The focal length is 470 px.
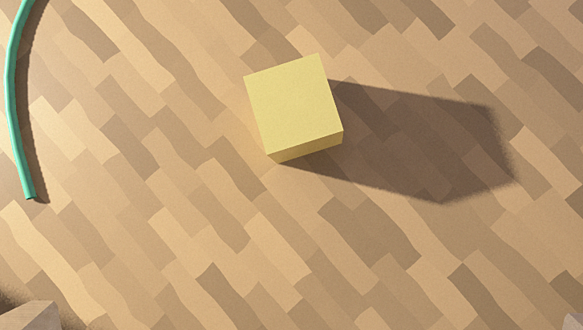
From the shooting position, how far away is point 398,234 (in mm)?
304

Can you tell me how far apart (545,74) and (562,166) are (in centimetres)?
6.2

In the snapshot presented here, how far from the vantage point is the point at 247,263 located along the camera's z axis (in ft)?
1.021

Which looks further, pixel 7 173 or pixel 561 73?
pixel 7 173

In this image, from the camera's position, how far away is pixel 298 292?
1.005ft

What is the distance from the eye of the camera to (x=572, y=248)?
294 mm

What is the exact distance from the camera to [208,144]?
32.1 centimetres

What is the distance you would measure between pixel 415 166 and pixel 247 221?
118mm

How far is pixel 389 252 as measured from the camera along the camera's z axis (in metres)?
0.304

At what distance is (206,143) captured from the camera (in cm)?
32.1

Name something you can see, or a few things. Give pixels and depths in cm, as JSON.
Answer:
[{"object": "block", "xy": [294, 109], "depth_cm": 26.6}]

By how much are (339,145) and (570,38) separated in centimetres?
17.0

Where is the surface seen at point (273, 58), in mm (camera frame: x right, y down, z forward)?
(-13, -74, 323)

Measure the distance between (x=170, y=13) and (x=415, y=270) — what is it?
0.245 meters

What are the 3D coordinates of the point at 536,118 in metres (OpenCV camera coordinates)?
(0.162, -0.030, 0.304)

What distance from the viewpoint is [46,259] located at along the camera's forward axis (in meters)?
0.323
